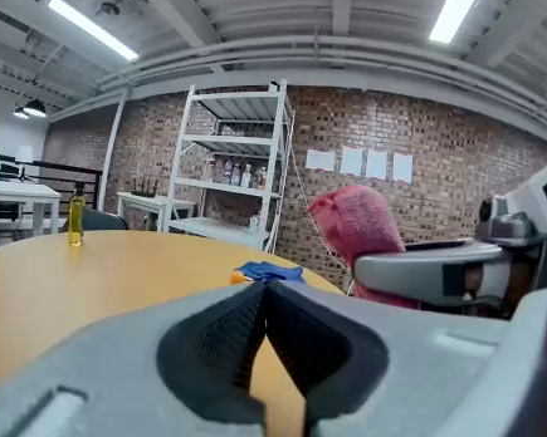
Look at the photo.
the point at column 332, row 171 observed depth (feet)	6.3
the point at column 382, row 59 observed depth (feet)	4.5
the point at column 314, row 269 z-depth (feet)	6.7
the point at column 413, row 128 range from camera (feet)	5.5
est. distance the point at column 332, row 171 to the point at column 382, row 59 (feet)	4.3
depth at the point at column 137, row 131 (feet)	8.0
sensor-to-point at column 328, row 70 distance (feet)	5.9
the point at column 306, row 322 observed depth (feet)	0.3
